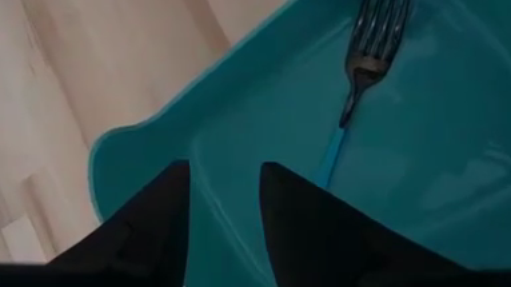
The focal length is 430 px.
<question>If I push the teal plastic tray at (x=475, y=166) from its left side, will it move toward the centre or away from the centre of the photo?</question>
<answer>Away from the centre</answer>
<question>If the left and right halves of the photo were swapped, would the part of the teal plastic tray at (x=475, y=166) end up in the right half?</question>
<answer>No</answer>
